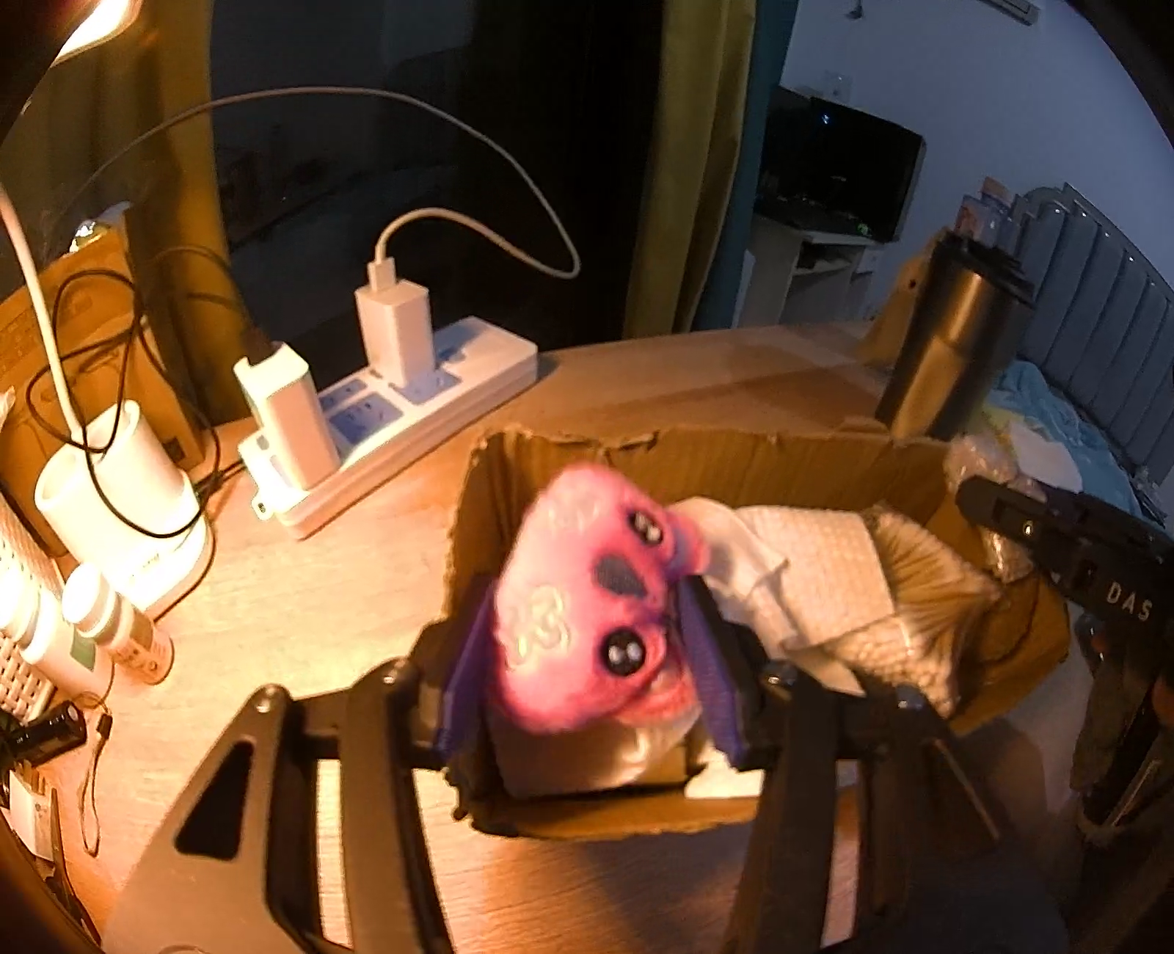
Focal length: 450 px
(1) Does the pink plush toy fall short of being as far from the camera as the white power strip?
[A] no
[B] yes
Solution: [B] yes
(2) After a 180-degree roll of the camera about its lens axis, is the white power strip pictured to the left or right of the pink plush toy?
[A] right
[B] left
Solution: [A] right
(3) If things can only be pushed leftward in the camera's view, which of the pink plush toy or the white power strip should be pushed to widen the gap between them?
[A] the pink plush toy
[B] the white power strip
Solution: [B] the white power strip
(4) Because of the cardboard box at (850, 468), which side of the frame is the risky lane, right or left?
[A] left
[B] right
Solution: [B] right
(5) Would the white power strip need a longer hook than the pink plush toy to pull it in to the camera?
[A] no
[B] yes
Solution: [B] yes
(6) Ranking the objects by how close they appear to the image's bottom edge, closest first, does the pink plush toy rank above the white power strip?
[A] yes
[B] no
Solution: [A] yes
